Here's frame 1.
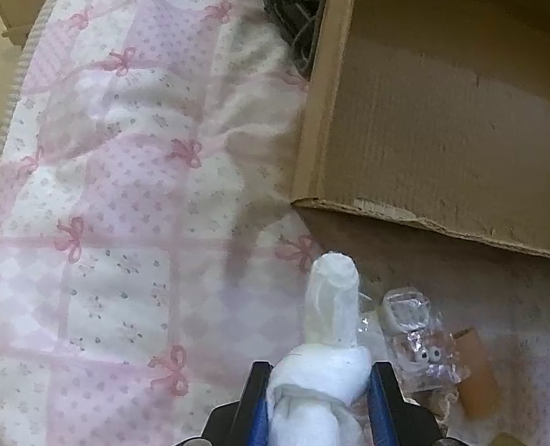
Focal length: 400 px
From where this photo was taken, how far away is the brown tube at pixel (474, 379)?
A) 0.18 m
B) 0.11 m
A)
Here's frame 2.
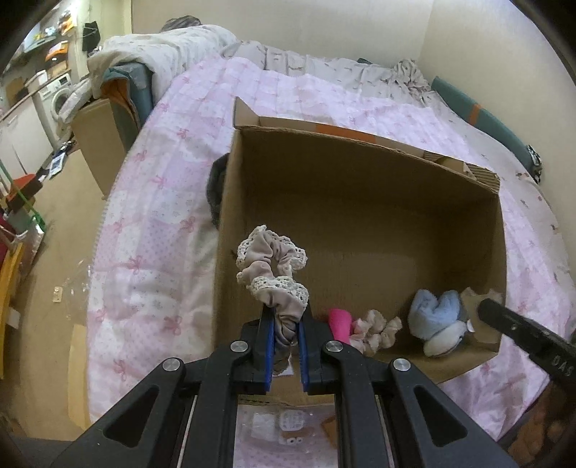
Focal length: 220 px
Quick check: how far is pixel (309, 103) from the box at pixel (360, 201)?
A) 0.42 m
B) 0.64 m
A)
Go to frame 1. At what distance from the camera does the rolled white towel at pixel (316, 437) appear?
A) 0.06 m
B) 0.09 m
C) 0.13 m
B)
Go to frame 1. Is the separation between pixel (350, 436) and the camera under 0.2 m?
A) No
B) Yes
B)
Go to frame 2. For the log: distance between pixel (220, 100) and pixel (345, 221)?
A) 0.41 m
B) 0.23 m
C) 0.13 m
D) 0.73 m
A)
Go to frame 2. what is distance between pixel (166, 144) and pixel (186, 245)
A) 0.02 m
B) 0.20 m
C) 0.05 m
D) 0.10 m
B)
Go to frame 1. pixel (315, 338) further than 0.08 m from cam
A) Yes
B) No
A)
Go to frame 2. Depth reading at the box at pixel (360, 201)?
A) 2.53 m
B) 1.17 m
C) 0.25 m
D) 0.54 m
C)
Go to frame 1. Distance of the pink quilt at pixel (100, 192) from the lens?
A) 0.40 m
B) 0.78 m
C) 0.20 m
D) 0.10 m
C)
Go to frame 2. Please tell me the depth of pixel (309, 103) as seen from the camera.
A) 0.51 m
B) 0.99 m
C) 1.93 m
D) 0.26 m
A)
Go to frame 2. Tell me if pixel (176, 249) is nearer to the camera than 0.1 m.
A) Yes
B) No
B)
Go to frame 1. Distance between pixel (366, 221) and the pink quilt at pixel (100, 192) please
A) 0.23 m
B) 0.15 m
B)
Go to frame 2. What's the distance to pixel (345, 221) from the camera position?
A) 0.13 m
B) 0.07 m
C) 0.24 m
C)
